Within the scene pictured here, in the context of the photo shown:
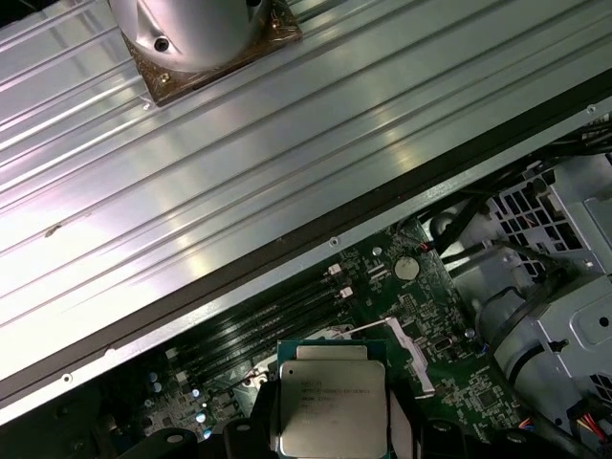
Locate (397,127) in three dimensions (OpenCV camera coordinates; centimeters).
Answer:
(8.9, -10.3, 36.3)

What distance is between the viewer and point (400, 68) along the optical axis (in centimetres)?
36.7

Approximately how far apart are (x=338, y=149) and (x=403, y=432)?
0.913 feet

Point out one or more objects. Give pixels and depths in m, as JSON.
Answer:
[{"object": "cpu", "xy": [332, 406], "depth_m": 0.152}]

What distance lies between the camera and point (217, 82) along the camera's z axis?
0.372m

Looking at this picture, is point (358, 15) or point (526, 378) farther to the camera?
point (358, 15)

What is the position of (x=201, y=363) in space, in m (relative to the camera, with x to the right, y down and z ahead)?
(-0.085, 0.107, 0.313)

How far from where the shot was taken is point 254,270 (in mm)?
175

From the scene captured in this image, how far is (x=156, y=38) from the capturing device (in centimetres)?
33.9

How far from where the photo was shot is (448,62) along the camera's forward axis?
14.39 inches

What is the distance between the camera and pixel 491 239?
13.21 inches

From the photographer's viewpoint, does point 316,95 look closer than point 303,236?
No

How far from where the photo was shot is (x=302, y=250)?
175mm

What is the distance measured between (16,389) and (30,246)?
0.246 m

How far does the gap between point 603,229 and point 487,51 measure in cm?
21.7

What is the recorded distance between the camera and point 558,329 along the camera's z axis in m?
0.230

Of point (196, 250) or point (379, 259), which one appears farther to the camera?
point (196, 250)

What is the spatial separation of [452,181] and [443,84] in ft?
0.763
